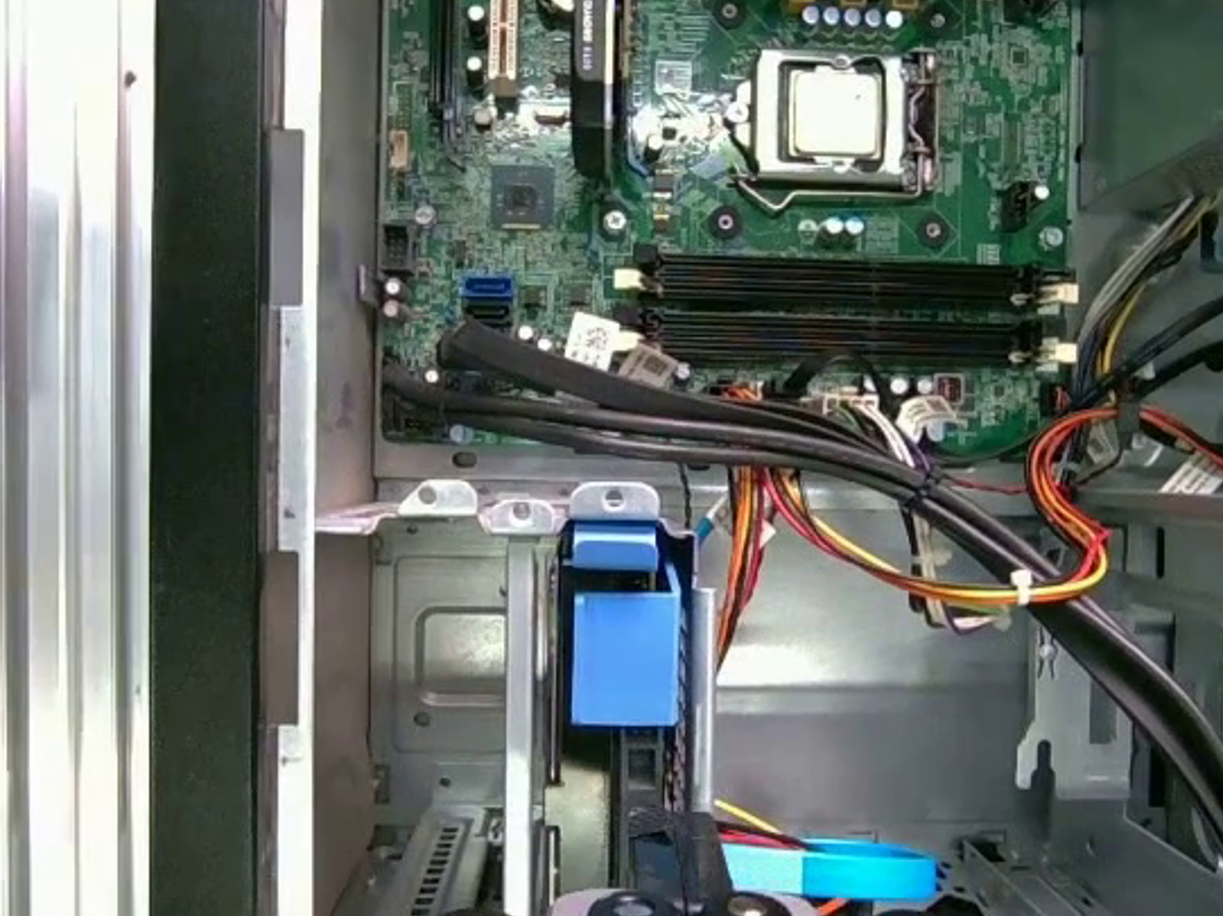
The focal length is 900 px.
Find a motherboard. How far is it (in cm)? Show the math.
Position in the image: (688, 163)
Endpoints: (380, 195), (1068, 195)
Size in the image = 1068 − 380 = 688 px
Actual size ≈ 24.7 cm
Depth = focal length × actual size / size in the image = 900 × 24.7 / 688 = 32.3 cm
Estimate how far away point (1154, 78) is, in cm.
28.9
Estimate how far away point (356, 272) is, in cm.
28.7
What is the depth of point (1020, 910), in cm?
29.2
